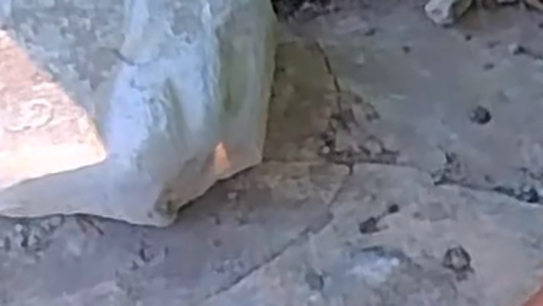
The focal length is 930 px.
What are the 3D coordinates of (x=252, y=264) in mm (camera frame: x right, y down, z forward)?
(-15, 82, 685)

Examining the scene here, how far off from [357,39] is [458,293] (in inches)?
10.03

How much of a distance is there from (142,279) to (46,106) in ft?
0.48

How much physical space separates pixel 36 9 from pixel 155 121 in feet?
0.49

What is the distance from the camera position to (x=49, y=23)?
70.8 centimetres

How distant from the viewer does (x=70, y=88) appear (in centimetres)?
66.6

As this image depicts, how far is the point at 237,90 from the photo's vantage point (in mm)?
691

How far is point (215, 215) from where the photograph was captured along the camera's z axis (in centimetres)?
71.3

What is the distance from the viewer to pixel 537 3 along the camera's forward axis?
82.4cm

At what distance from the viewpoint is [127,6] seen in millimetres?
708

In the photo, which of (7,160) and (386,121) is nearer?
(7,160)

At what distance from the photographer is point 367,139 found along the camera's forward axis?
74.0 cm

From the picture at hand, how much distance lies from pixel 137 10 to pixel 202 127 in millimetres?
115

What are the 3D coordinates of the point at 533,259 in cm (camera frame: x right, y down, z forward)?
(18.2, 7.4, 66.0)

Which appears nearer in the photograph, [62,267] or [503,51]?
[62,267]

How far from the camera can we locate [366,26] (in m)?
0.81

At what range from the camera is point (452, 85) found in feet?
2.53

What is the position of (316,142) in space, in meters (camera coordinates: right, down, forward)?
(0.036, -0.009, 0.743)

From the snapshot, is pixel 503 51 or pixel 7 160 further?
pixel 503 51

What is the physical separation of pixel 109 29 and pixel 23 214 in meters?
0.16

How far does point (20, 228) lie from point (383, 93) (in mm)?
311
